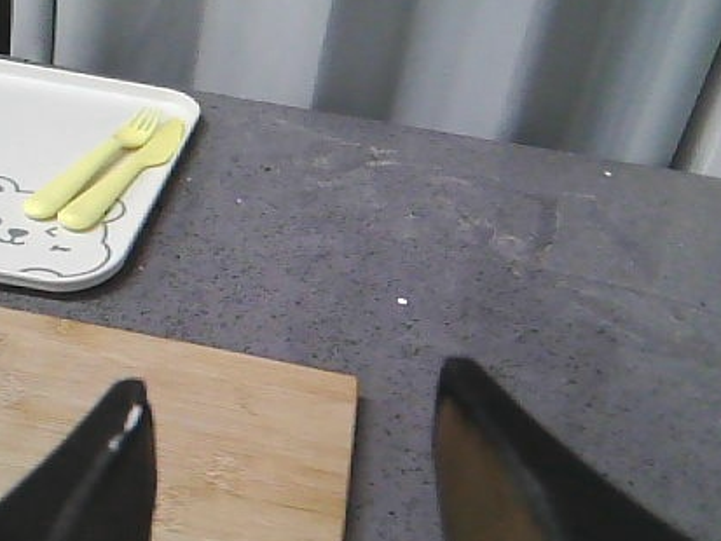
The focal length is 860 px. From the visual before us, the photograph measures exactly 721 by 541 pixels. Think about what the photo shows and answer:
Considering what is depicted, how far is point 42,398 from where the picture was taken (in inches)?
14.72

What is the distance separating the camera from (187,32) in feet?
2.40

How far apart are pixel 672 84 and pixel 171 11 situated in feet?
1.36

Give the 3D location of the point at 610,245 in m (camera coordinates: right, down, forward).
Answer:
(0.169, -0.018, 0.607)

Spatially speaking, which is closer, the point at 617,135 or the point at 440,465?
the point at 440,465

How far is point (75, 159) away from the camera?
1.866 ft

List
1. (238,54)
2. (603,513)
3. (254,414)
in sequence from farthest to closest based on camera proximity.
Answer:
(238,54) > (254,414) > (603,513)

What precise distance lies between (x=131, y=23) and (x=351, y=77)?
7.61 inches

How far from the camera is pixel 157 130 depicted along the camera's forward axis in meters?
0.61

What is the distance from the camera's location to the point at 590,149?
747mm

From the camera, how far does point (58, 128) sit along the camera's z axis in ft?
1.97

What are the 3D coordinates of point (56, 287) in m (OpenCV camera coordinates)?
(-0.162, 0.009, 0.451)

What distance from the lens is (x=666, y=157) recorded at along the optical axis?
0.74 metres

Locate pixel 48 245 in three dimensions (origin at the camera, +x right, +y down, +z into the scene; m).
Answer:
(-0.180, -0.014, 0.484)

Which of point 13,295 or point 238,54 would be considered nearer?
point 13,295

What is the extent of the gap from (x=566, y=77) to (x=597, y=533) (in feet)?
2.27

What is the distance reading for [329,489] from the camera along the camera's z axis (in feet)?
1.19

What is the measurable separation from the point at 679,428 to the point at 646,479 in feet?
0.15

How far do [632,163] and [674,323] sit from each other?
225 mm

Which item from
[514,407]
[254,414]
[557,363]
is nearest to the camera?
[514,407]

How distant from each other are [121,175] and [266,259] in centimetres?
11.9

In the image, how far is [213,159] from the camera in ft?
2.00

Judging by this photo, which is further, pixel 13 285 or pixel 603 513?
pixel 13 285
